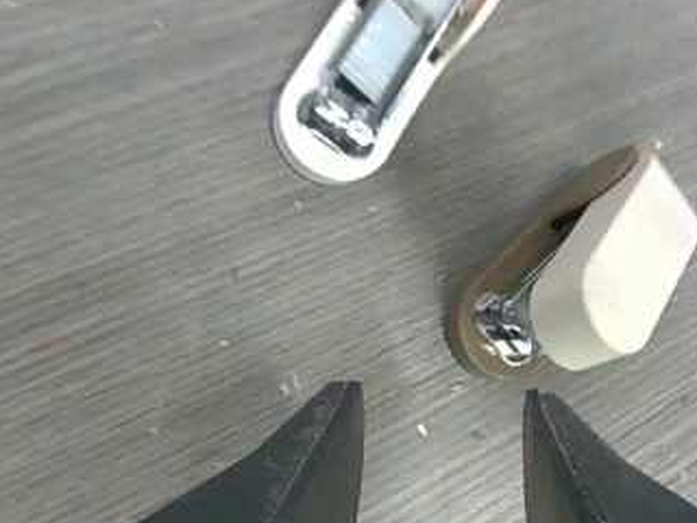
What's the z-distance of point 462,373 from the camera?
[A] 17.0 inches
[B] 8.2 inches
B
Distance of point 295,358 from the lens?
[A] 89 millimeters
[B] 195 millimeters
B
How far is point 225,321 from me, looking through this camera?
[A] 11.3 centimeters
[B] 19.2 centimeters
B
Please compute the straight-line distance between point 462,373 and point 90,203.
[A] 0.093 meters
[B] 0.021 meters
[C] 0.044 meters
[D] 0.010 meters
A
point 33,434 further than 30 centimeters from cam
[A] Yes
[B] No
B
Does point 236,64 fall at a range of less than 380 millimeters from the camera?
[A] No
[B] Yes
B
